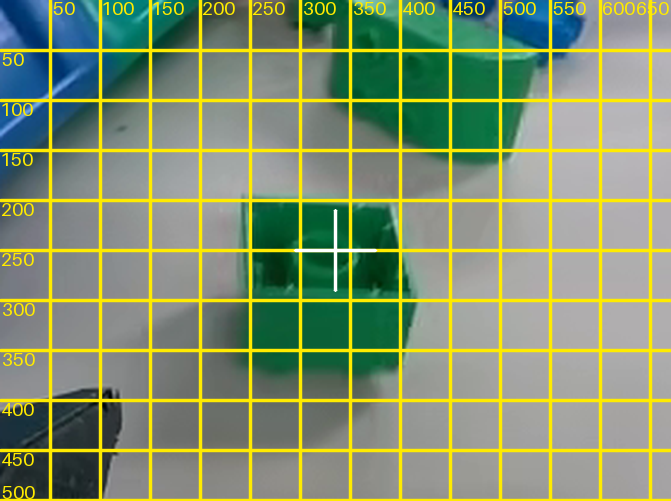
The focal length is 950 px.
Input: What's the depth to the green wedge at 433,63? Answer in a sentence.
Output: It's about 25.1cm away.
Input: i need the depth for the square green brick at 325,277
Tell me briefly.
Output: Looks like 17.8cm.
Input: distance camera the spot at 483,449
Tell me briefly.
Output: About 17.6cm.
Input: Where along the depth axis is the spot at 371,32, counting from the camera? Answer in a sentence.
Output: I'd estimate 25.8cm.
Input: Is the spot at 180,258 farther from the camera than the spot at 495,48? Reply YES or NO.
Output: NO
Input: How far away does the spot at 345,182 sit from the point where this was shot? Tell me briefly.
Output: About 24.8cm.
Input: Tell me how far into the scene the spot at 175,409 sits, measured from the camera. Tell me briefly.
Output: Approximately 17.6cm.
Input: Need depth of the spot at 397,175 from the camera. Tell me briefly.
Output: Depth: 25.5cm.
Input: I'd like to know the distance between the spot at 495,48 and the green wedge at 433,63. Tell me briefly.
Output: About 1.7cm, straight-line.
